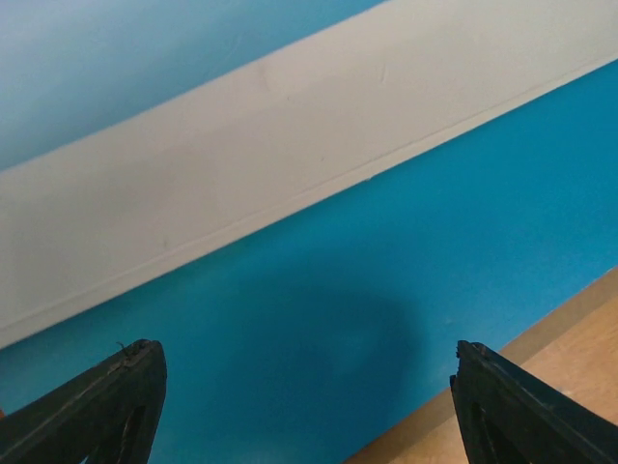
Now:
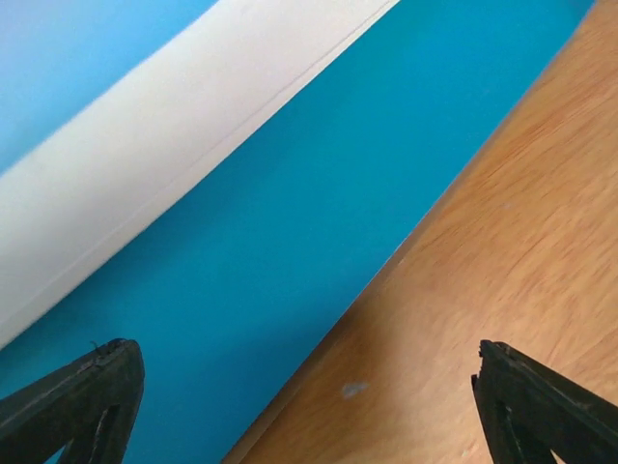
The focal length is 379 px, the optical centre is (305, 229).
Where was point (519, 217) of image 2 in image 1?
out of view
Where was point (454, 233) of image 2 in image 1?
out of view
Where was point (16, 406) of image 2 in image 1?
on the gripper
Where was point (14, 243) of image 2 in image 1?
[209, 148]
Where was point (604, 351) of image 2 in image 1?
out of view
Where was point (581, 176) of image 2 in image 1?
out of view
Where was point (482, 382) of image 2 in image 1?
on the gripper
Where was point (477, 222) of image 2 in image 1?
out of view
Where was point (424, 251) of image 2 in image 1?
out of view
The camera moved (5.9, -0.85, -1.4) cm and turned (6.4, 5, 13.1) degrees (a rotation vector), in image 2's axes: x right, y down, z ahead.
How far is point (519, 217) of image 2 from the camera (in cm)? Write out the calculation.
Match in image 1: out of view, so can't triangulate
Depth ~ 14.6 cm
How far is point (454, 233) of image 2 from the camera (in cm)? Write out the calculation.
Match in image 1: out of view, so can't triangulate
Depth ~ 14.3 cm
